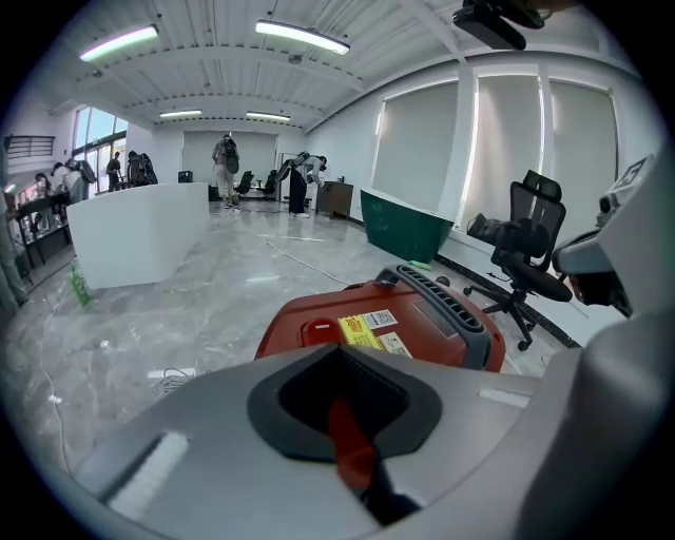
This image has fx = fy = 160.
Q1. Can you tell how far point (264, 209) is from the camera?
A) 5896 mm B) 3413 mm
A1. B

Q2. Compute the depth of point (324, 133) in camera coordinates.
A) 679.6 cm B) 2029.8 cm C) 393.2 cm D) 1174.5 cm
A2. C

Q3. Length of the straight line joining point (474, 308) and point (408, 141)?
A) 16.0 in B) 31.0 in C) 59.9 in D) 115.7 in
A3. D

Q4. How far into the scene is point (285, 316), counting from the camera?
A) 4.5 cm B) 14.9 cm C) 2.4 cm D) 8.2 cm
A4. B

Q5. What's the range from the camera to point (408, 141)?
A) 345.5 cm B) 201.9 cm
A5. B

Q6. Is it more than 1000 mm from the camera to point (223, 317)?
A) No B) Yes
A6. A

